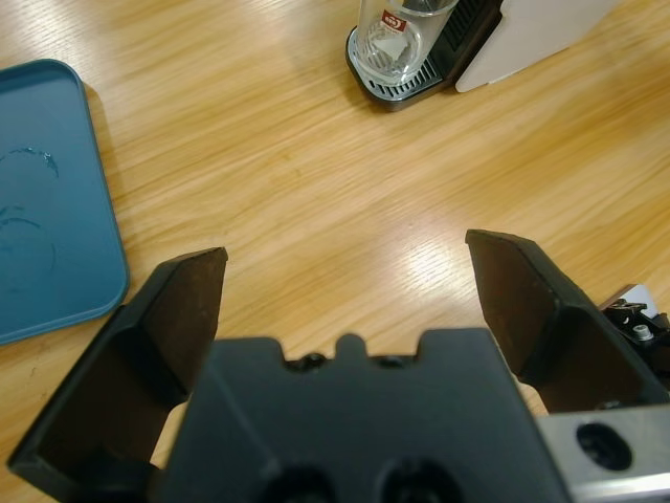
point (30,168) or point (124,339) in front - point (124,339)
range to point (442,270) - 31cm
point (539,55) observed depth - 33cm
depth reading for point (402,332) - 30cm
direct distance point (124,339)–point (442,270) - 29cm
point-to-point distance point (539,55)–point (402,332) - 33cm
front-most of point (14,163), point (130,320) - point (130,320)
